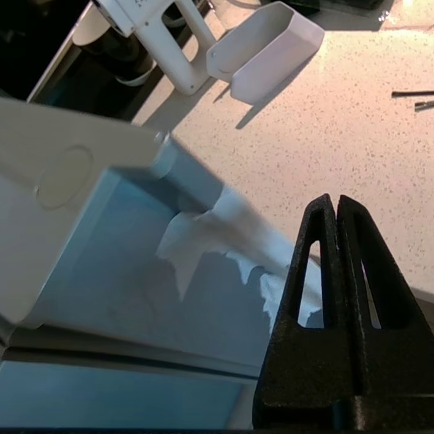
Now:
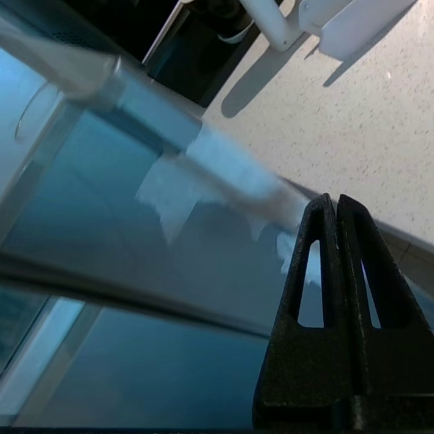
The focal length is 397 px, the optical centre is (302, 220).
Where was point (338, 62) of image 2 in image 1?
[248, 106]
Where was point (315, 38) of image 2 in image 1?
[222, 83]
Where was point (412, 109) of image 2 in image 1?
[324, 149]
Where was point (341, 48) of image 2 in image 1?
[250, 93]
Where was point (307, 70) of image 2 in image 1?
[217, 113]
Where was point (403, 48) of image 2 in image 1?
[309, 94]
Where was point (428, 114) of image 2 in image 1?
[340, 153]
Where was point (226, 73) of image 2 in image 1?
[128, 116]
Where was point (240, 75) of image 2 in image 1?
[145, 118]
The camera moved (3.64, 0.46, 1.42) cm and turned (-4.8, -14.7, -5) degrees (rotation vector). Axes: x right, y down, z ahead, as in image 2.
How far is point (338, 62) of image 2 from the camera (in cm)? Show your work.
Match in image 1: (248, 106)
Lens distortion: small
Without the rotation = (248, 106) rotated by (4.8, 14.7, 5) degrees = (362, 69)
Parallax in x = 362 - 338 = 24 px
Pixels from centre = 362 - 302 = 60 px
Depth = (focal length · move right - pixels from centre · move ahead) / parallax = (397 · 3.64 - 60 · 1.42) / 24 = (1445.08 - 85.2) / 24 = 1359.88 / 24 = 56.7 cm
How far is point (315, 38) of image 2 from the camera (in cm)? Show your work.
Match in image 1: (222, 83)
Lens distortion: small
Without the rotation = (222, 83) rotated by (4.8, 14.7, 5) degrees = (338, 45)
Parallax in x = 338 - 315 = 23 px
Pixels from centre = 338 - 302 = 36 px
Depth = (focal length · move right - pixels from centre · move ahead) / parallax = (397 · 3.64 - 36 · 1.42) / 23 = (1445.08 - 51.12) / 23 = 1393.96 / 23 = 60.6 cm
